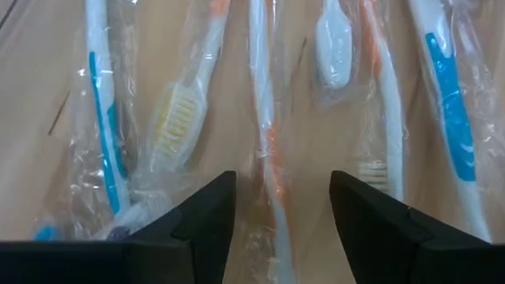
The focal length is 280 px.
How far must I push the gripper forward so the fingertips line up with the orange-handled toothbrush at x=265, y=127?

Roughly 1.3 centimetres ahead of the tips.

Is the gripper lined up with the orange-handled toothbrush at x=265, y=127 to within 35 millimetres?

Yes

